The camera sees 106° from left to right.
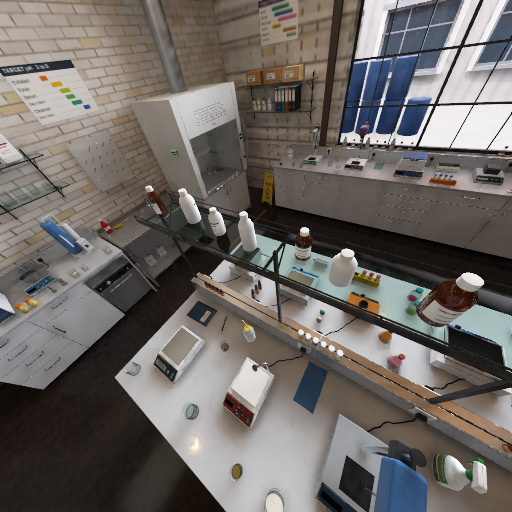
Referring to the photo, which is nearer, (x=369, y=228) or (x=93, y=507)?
(x=93, y=507)

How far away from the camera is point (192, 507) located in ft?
4.797

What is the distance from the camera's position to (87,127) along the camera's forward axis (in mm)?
2196

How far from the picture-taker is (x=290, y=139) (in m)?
3.637

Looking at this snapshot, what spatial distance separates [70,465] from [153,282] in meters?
2.006

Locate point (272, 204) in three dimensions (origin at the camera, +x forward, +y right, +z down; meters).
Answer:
(4.233, 0.368, -1.148)

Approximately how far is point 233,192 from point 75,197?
7.338 ft

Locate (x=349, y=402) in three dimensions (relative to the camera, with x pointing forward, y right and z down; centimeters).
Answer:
(106.5, 52.5, 82.2)

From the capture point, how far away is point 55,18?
70.24 inches

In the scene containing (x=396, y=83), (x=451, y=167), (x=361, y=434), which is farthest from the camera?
(x=396, y=83)

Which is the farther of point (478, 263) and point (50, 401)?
point (478, 263)

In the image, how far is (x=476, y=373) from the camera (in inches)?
40.02

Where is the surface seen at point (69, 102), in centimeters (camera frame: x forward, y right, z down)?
(201.9, -198.3, -163.3)

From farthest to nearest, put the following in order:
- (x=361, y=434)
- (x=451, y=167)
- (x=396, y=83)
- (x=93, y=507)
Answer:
(x=396, y=83) > (x=451, y=167) > (x=93, y=507) > (x=361, y=434)

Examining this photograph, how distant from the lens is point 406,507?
48.4cm

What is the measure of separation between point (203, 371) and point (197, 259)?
89.93 inches

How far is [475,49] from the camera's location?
6.496 metres

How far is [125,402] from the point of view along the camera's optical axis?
1.992m

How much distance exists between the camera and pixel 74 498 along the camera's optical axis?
1.571 meters

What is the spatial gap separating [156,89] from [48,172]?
69.32 inches

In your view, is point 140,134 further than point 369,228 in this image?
No

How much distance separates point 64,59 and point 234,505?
375.3 cm

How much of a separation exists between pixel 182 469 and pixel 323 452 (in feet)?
4.685
